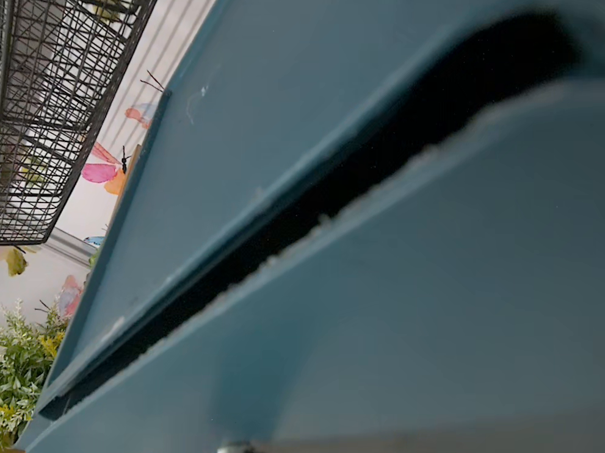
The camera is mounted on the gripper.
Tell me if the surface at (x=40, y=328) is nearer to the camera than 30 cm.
No.

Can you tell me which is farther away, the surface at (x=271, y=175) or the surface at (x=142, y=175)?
The surface at (x=142, y=175).

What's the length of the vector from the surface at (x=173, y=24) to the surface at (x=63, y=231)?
47.2 cm.

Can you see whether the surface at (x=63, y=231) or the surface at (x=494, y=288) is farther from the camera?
The surface at (x=63, y=231).

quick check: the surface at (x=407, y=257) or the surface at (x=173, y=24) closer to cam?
The surface at (x=407, y=257).

